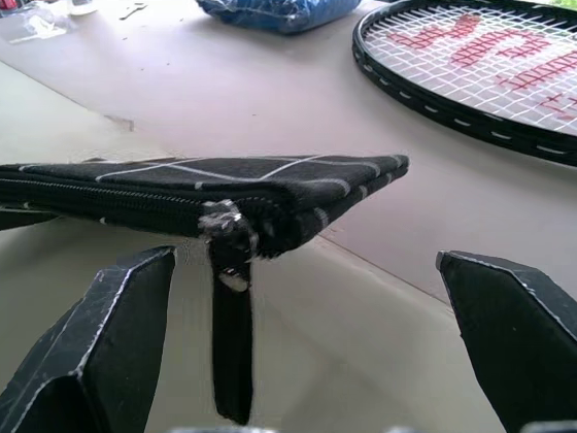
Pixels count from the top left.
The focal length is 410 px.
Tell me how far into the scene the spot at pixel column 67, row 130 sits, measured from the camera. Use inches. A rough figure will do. The camera is 12 inches from the spot at pixel column 67, row 130.
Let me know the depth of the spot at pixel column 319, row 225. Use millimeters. The camera is 96 millimeters from the spot at pixel column 319, row 225.
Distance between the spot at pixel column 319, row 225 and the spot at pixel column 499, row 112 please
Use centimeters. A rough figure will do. About 25 centimeters, straight-line.
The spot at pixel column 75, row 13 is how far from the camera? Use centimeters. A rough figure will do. I'd say 51 centimeters.
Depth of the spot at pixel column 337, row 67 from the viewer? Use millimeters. Close to 375 millimeters.
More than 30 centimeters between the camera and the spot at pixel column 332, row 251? no
